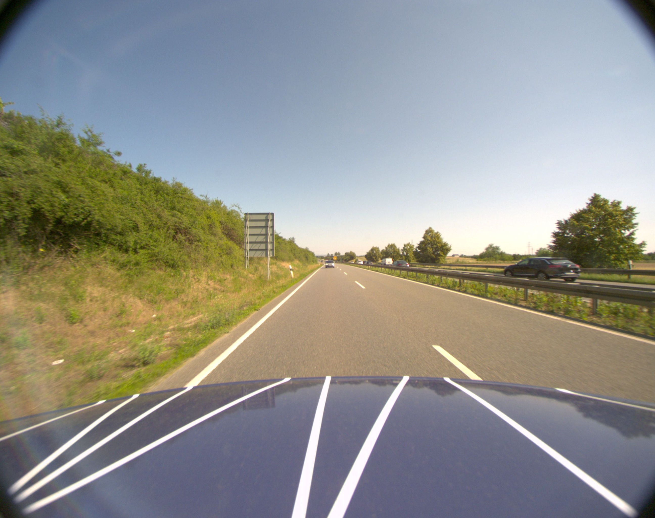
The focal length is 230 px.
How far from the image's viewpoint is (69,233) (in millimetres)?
6978

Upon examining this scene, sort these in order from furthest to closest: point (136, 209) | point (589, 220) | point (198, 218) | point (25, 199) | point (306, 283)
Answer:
point (589, 220) > point (306, 283) > point (198, 218) > point (136, 209) > point (25, 199)

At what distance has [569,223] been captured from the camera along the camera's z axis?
68.0ft

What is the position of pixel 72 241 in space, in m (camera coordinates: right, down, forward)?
(-7.66, -0.61, 6.88)

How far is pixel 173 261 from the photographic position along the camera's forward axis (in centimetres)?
1008

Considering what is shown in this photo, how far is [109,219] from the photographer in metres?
6.98

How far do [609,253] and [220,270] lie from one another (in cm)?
2889

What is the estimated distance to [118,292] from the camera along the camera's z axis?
270 inches

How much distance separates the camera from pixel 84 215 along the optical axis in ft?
20.1

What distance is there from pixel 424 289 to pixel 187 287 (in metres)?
11.2

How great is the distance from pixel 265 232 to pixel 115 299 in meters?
12.9

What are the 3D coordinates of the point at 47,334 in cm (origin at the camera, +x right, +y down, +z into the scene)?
(-569, 147, 466)

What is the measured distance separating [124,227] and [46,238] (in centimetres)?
189

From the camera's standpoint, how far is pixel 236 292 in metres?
11.7

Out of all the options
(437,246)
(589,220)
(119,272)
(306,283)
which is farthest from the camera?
(437,246)

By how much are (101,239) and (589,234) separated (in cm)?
3012

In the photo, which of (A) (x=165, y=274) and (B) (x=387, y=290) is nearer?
(A) (x=165, y=274)

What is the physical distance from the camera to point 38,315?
470 cm

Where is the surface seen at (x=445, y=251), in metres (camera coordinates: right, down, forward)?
(23.39, -1.96, 46.16)

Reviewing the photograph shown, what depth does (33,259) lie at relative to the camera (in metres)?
5.91

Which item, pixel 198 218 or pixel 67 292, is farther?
pixel 198 218

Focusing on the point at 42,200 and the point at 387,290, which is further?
the point at 387,290

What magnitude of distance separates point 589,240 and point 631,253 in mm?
2610
